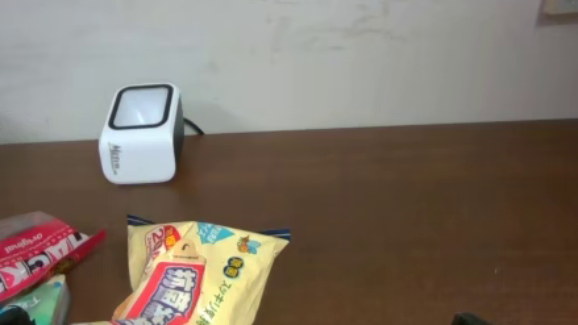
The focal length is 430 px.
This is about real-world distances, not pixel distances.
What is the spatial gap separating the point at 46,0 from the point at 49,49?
0.065 m

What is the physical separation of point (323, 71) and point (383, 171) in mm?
165

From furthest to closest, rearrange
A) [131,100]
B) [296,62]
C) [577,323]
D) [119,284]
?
[296,62] → [131,100] → [119,284] → [577,323]

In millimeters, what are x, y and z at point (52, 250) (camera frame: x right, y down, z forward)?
(-192, 71, 324)

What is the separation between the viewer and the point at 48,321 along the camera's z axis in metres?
0.281

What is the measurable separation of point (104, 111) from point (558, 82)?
0.623 meters

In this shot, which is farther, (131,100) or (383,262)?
(131,100)

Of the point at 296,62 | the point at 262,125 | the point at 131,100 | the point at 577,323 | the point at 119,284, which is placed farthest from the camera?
the point at 262,125

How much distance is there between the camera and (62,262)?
331mm

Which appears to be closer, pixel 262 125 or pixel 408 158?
pixel 408 158

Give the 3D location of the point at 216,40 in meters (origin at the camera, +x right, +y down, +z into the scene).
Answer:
(-0.096, -0.161, 0.561)

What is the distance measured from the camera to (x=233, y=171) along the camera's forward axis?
20.57 inches

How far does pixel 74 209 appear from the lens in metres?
0.454

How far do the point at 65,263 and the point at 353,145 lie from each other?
380 millimetres

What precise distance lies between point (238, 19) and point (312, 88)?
0.446 feet

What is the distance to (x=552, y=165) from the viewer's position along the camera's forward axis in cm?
51.7

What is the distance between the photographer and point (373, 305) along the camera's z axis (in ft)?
1.076

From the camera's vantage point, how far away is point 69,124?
0.615 metres

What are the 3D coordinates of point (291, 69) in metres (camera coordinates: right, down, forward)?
(0.002, -0.126, 0.585)

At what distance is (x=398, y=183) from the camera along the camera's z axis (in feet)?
1.606

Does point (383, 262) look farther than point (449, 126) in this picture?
No

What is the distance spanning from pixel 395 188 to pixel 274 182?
0.436 ft

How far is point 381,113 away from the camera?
620 mm
